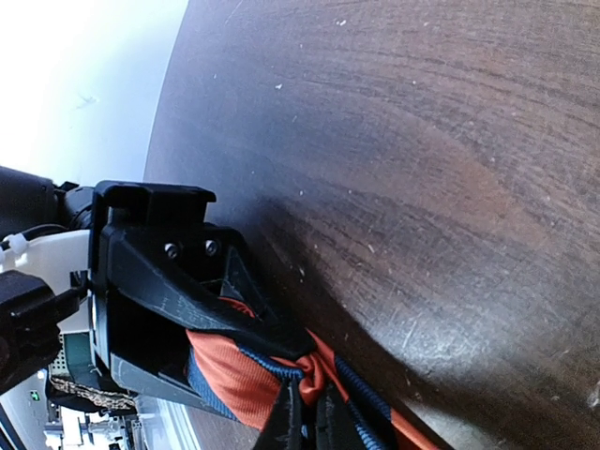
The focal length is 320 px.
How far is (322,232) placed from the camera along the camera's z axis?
112 mm

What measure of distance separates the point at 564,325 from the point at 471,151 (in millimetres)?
45

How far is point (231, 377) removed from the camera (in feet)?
0.309

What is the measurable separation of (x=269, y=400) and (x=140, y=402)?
0.702 meters

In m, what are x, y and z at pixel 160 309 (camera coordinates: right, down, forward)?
(-0.051, 0.031, 0.102)

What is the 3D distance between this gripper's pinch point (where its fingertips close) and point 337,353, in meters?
0.016

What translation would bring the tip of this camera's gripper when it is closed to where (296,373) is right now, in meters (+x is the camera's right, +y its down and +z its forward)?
(-0.004, -0.010, -0.004)

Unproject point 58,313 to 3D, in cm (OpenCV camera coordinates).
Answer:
(-10.2, 3.8, 10.1)

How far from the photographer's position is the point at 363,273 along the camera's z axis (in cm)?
9.4

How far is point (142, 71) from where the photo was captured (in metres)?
0.510

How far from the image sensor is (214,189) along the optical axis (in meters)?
0.206

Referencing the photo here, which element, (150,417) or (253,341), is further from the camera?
(150,417)

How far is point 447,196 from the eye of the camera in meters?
0.073

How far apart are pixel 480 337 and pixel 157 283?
3.92 inches

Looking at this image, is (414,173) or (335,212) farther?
(335,212)

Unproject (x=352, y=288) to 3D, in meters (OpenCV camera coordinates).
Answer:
(0.015, 0.020, 0.098)

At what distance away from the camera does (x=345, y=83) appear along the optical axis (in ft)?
0.348

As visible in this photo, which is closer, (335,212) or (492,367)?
(492,367)

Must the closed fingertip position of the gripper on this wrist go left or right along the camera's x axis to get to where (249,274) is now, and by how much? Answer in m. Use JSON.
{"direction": "left", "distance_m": 0.024}

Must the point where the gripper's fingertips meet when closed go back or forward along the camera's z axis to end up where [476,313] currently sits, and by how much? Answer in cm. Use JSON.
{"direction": "back", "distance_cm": 2.8}

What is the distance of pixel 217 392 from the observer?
9.6 cm

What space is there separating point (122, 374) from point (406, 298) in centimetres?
12.2

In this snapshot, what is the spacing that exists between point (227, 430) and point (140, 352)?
0.331 feet

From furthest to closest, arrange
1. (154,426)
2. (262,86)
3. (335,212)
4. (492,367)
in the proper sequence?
(154,426)
(262,86)
(335,212)
(492,367)

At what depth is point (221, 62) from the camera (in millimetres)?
227

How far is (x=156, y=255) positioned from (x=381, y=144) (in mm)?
87

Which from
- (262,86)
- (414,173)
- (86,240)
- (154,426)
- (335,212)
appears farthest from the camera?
(154,426)
